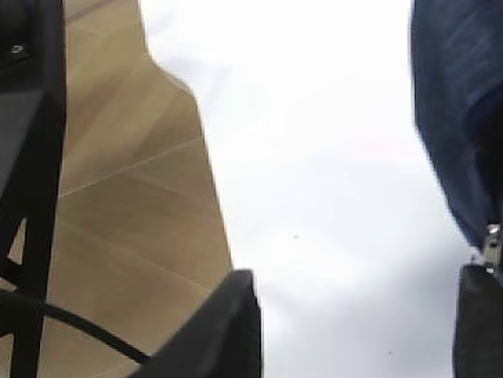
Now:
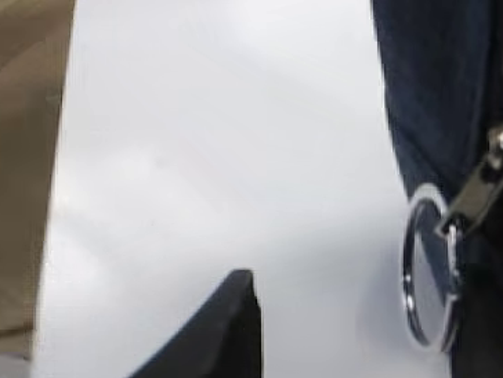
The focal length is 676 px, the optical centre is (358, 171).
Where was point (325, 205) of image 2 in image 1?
[363, 238]
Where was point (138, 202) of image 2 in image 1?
[249, 264]
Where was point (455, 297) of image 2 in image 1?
on the gripper
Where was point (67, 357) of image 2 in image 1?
hidden
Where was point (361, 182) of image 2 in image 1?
[381, 218]
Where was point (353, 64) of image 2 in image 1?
[355, 136]
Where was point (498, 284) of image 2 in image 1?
on the gripper
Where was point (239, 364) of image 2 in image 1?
on the gripper
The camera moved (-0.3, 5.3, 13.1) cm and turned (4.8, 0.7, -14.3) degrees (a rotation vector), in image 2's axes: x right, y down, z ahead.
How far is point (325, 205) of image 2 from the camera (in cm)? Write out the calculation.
Same point in image 1: (363, 238)
Lens distortion: small
With the camera's turn undone = (363, 238) rotated by (-4.8, -0.7, 14.3) degrees = (331, 293)
Shift in y = 293 - 205 = 88 px
Pixels from centre = 293 - 171 = 122 px
Depth = (focal length * move down - pixels from centre * move ahead) / shift = (676 * 5.3 - 122 * 13.1) / 88 = (3582.8 - 1598.2) / 88 = 1984.6 / 88 = 22.6 cm
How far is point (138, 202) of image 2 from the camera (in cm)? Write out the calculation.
Same point in image 1: (249, 264)
Lens distortion: small
With the camera's turn undone = (249, 264) rotated by (-4.8, -0.7, 14.3) degrees = (212, 291)
Shift in y = 291 - 202 = 89 px
Pixels from centre = 291 - 171 = 120 px
Depth = (focal length * move down - pixels from centre * move ahead) / shift = (676 * 5.3 - 120 * 13.1) / 89 = (3582.8 - 1572) / 89 = 2010.8 / 89 = 22.6 cm
